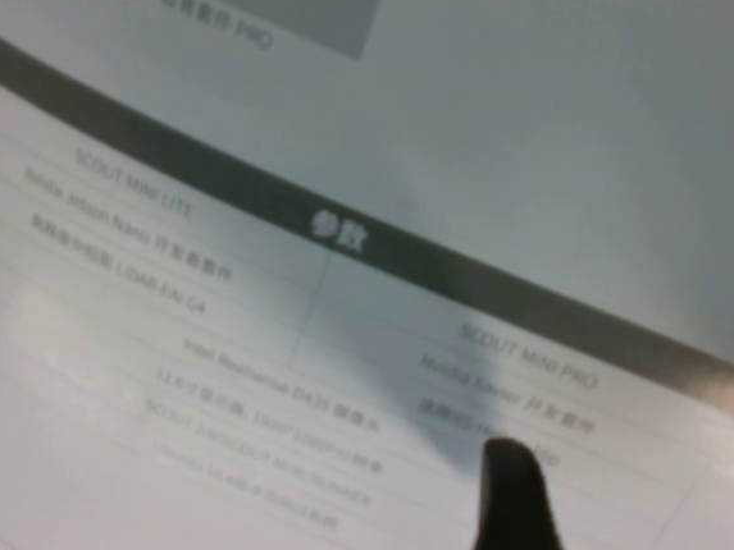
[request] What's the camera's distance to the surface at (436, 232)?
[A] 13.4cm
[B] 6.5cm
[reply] [A]
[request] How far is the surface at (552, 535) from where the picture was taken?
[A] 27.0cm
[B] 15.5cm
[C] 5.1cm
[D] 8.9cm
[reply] [D]
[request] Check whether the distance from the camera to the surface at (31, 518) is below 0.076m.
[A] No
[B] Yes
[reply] [A]
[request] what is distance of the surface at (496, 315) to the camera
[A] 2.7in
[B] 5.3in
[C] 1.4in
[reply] [B]
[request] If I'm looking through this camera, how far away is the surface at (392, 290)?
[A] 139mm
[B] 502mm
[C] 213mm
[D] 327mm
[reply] [A]
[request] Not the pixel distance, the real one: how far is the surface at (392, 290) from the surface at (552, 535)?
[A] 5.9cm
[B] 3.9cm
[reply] [A]
